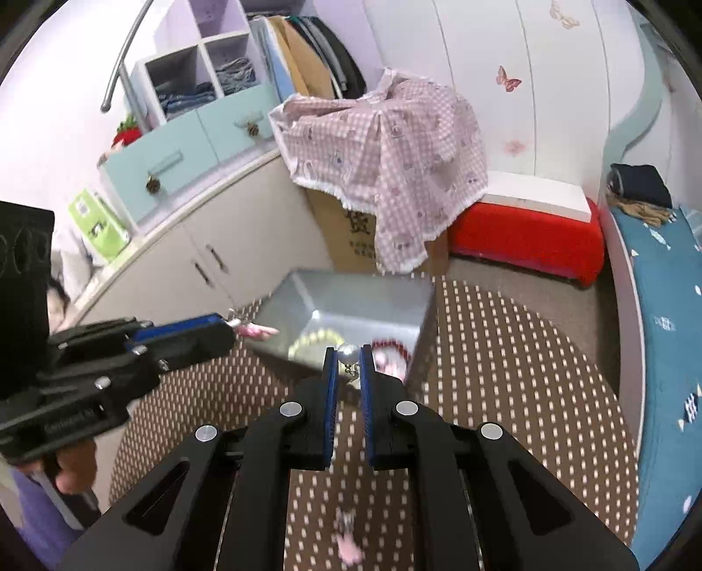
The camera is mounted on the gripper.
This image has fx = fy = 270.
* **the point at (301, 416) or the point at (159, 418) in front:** the point at (301, 416)
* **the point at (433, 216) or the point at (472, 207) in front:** the point at (433, 216)
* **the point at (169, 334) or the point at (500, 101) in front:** the point at (169, 334)
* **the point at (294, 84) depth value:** 85.2 cm
